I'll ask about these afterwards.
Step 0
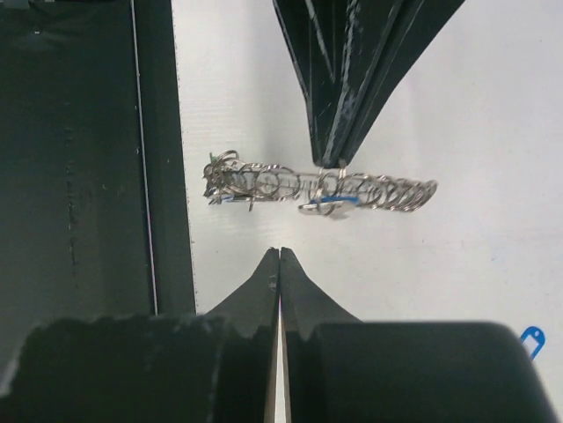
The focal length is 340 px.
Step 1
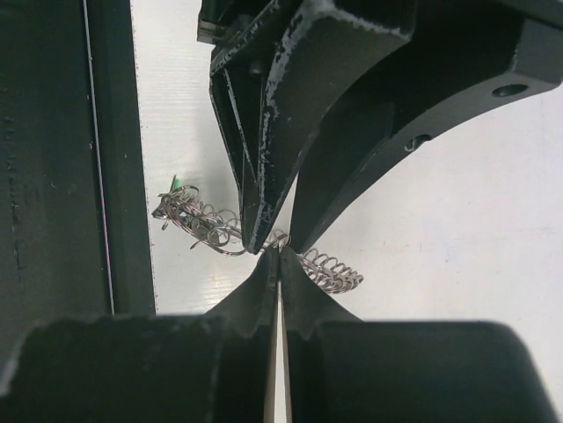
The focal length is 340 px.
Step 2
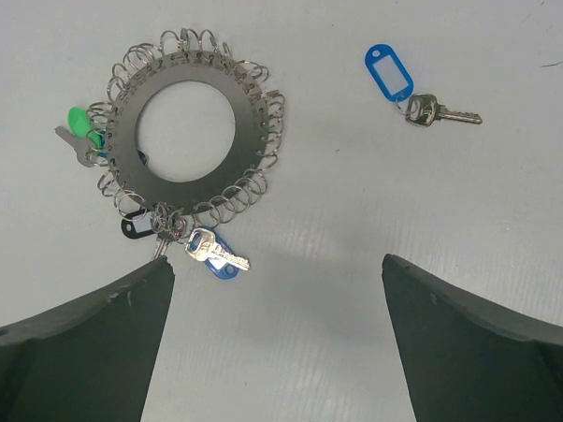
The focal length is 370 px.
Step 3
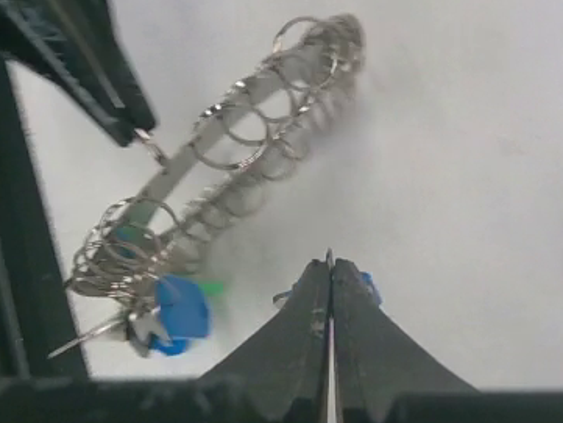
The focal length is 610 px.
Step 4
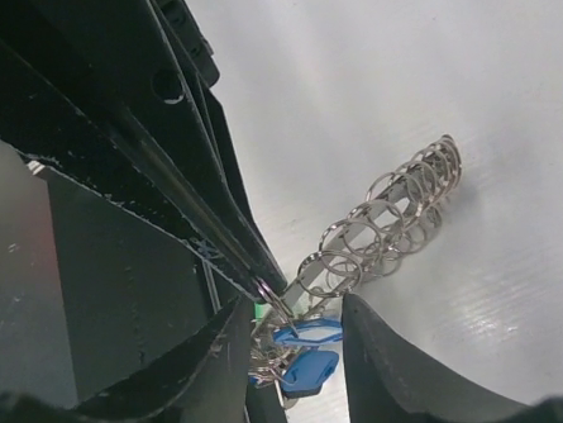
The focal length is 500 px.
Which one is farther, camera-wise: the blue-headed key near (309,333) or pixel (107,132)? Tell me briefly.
The blue-headed key near (309,333) is farther.
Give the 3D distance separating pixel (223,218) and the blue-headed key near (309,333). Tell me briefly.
0.050 meters or so.
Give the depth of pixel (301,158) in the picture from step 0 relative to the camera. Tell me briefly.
0.327 meters, roughly.
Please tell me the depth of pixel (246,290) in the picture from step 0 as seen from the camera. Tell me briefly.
Around 0.099 meters.
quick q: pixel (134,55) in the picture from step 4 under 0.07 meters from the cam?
No
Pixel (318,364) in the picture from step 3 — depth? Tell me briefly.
0.087 meters or so.
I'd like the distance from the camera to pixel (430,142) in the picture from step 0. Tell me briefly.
The camera is 0.347 meters from pixel (430,142) in the picture from step 0.
